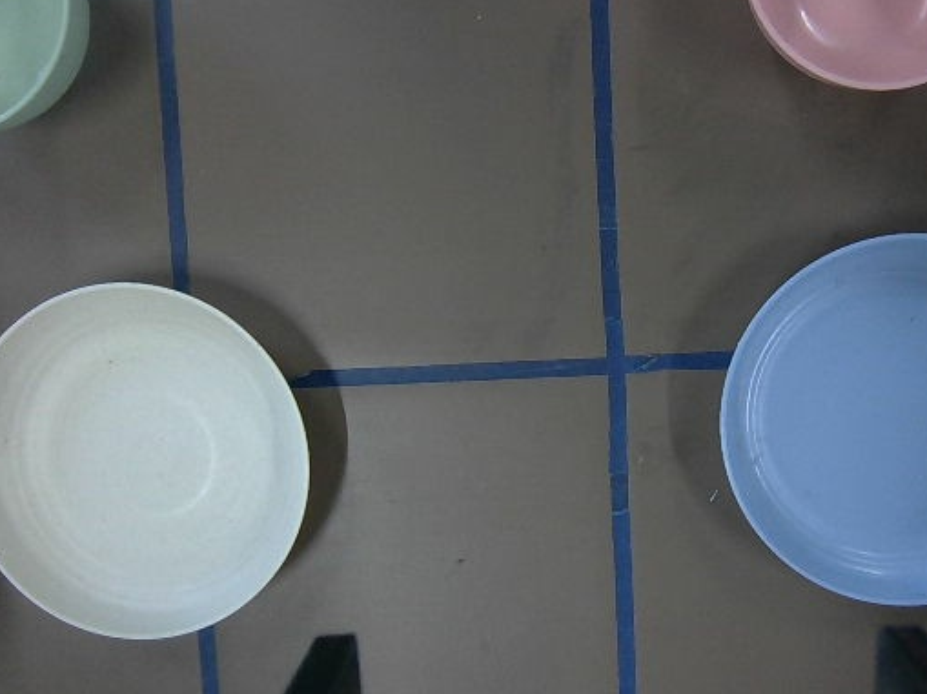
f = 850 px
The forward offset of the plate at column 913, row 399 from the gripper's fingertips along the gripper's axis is 31.3 cm.
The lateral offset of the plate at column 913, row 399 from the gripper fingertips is 18.9 cm right.
